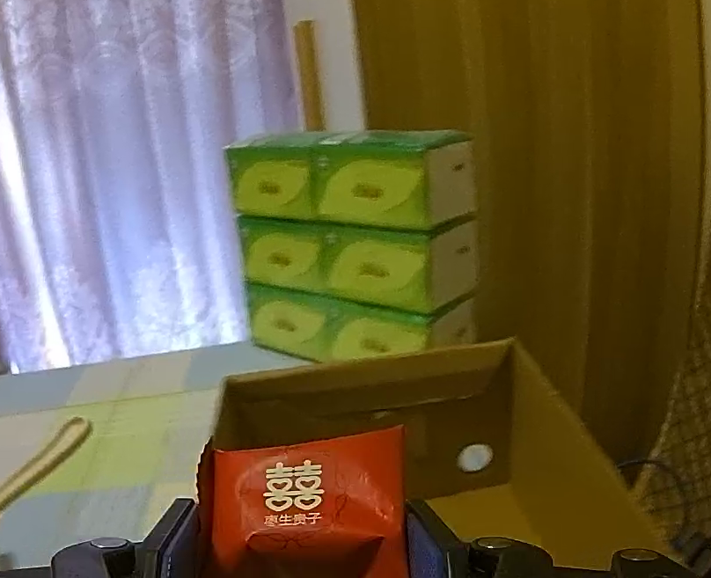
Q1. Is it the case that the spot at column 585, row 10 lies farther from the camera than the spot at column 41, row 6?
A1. No

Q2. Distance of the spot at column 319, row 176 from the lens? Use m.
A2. 0.66 metres

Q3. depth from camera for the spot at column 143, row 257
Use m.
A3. 1.63 metres

